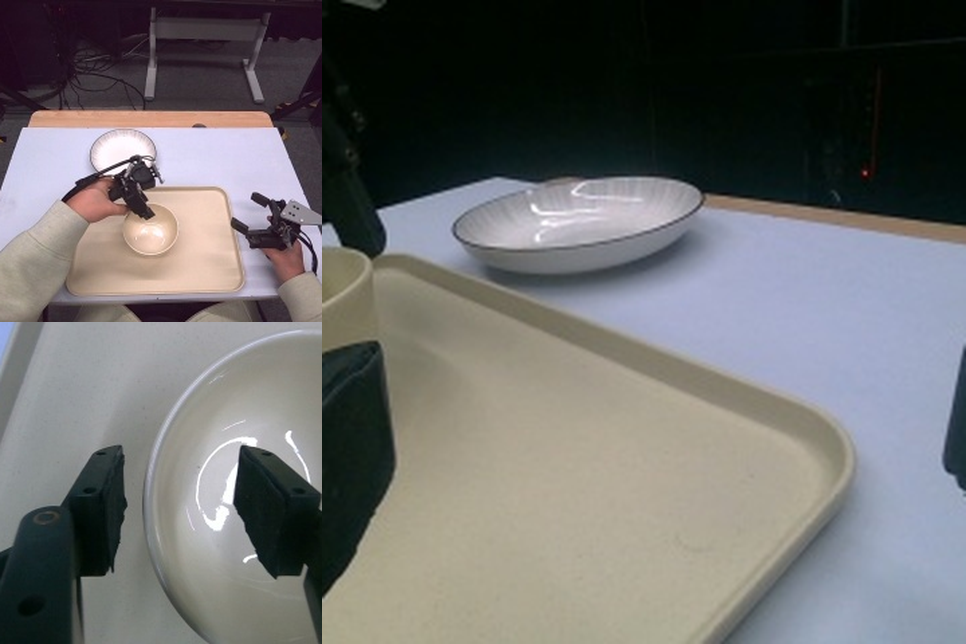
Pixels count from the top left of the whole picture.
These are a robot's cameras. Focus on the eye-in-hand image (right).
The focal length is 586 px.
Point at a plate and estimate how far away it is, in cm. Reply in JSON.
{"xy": [583, 219], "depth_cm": 48.1}
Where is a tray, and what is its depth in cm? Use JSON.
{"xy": [772, 470], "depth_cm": 19.3}
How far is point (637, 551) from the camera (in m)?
0.170
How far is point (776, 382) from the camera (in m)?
0.246
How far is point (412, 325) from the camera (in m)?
0.331
